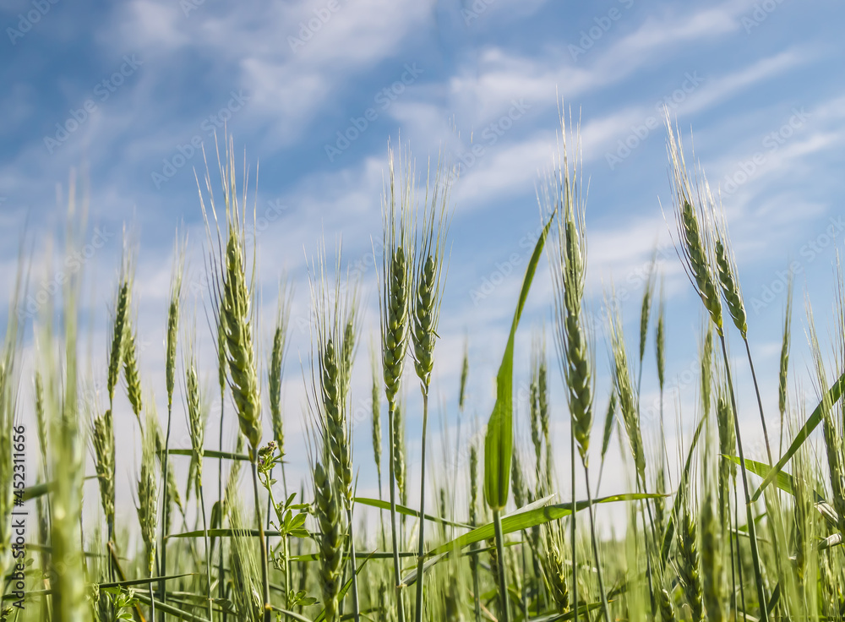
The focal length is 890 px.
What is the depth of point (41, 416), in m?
0.500
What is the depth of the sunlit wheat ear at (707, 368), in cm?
37.9
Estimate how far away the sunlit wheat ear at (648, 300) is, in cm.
68.4
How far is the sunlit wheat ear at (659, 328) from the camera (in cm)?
66.5
